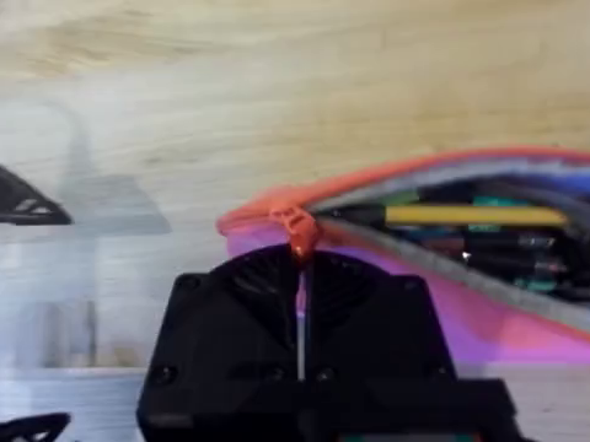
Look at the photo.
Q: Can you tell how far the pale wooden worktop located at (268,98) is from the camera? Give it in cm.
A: 32.0
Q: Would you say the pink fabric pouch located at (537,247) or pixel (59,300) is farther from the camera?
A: pixel (59,300)
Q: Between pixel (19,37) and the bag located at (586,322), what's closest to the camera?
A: bag located at (586,322)
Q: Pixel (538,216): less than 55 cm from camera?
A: Yes.
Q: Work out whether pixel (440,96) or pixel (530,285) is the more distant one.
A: pixel (440,96)
